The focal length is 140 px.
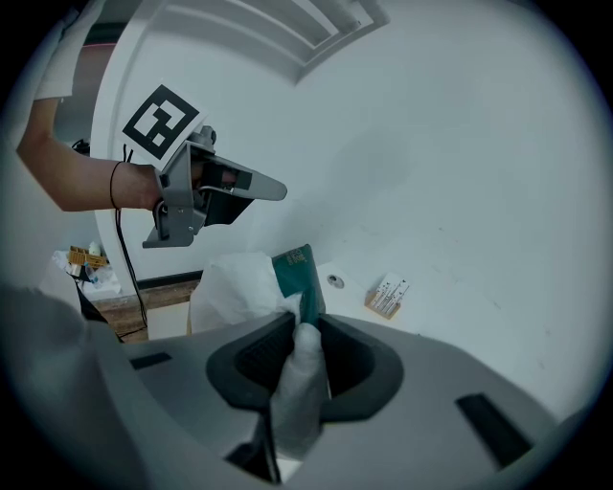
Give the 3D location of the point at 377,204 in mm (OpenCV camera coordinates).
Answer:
(237, -128, 446)

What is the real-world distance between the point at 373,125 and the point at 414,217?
1.186 feet

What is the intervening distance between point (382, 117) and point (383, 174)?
0.737 feet

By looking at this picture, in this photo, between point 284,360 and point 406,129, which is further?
point 406,129

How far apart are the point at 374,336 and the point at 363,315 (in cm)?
39.8

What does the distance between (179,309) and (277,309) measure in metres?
0.614

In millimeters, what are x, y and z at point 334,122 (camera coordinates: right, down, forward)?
(121, -520, 515)

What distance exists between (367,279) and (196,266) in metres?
1.119

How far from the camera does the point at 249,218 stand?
1.006m

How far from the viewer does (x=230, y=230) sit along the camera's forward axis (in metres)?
0.955

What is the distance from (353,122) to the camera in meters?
0.458

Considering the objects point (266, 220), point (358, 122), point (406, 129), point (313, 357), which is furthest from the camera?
point (266, 220)

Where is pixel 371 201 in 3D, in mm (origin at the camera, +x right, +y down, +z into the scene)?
(220, -141, 461)

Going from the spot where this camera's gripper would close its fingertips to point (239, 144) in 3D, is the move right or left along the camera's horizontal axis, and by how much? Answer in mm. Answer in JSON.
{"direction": "left", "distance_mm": 398}

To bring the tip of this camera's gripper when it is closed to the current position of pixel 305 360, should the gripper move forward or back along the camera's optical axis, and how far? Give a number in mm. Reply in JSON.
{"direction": "back", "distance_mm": 22}

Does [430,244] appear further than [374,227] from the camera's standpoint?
No

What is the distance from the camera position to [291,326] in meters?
0.097

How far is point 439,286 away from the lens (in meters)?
0.327

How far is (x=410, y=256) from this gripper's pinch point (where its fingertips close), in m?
0.430

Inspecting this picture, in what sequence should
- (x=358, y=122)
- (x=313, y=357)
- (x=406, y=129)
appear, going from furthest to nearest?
(x=358, y=122) → (x=406, y=129) → (x=313, y=357)

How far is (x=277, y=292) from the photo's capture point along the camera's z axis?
11.1 cm

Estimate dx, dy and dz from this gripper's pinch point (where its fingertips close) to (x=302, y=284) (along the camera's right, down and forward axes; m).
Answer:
(0.003, -0.019, 0.006)

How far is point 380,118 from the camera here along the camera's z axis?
386 mm

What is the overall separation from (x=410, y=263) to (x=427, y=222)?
0.440ft

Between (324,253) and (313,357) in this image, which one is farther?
(324,253)

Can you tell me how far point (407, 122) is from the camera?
331 mm

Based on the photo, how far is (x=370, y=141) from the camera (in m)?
0.431
